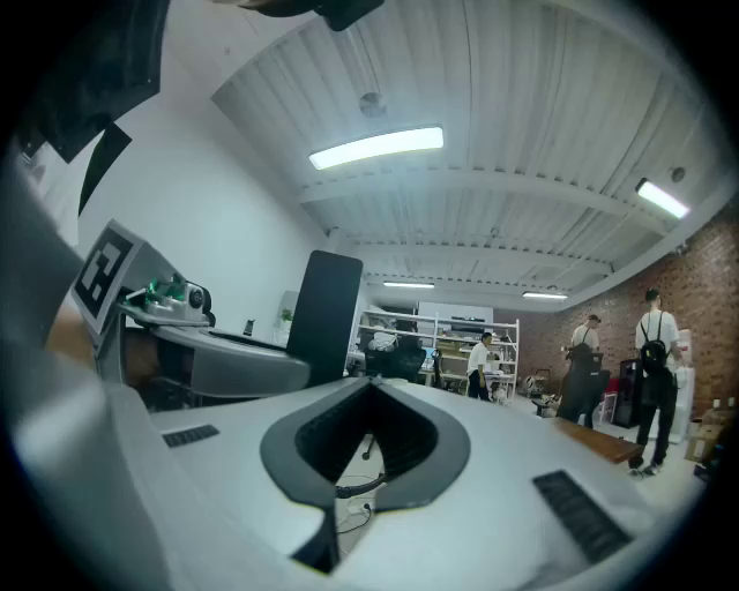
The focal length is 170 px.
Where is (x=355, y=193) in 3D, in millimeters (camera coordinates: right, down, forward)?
(-163, -1167, 1862)

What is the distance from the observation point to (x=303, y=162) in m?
1.695

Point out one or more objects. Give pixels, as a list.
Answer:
- slab (325, 311)

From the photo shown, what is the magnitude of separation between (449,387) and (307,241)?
9.860 ft

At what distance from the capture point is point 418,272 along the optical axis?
4.003m

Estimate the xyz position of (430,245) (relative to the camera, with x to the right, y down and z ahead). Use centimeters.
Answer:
(105.6, -83.4, 286.4)

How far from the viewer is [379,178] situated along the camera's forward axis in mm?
1741

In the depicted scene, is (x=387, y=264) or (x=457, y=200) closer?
(x=457, y=200)

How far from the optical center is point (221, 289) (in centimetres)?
137.3

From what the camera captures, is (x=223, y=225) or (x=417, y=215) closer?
(x=223, y=225)

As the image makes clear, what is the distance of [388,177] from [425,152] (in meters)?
0.472

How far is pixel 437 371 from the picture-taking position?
2.178m

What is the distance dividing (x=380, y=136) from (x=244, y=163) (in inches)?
58.73

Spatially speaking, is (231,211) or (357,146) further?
(231,211)

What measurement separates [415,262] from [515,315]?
360.0cm

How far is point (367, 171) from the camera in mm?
1736

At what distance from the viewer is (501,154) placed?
44.49 inches

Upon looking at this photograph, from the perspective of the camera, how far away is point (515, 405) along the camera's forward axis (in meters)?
2.662
